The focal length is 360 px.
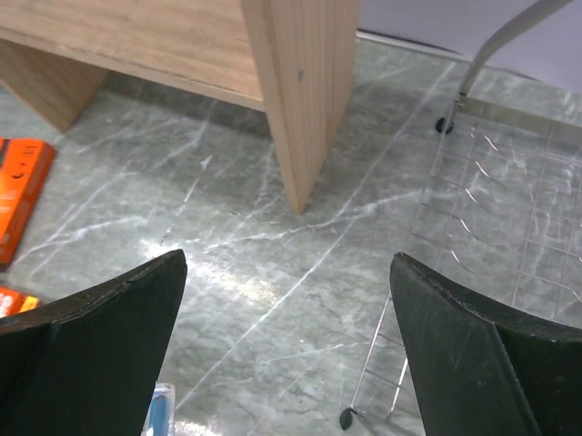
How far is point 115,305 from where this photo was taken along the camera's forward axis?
9.5 cm

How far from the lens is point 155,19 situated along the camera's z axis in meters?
0.30

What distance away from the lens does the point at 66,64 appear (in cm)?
50.2

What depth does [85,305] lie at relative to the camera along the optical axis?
0.287 ft

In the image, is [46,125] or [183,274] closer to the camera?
[183,274]

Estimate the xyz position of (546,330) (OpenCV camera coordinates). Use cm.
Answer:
(4.9, 2.2, 6.9)

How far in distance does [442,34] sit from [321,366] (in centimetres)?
49.8

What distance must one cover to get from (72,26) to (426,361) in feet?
1.23

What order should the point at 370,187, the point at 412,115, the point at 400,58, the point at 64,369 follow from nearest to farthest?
the point at 64,369 < the point at 370,187 < the point at 412,115 < the point at 400,58

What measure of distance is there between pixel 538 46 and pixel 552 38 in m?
0.02

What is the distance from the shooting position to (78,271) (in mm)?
454

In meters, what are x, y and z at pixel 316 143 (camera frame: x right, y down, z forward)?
(0.022, -0.082, 0.408)

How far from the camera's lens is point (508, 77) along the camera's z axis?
517mm

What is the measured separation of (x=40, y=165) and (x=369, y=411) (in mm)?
534

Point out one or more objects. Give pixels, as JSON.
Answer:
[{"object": "wire dish rack", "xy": [473, 227]}]

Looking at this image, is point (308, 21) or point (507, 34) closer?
point (308, 21)

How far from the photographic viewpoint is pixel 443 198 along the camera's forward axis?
45.4cm

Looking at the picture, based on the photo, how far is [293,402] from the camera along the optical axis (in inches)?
14.97
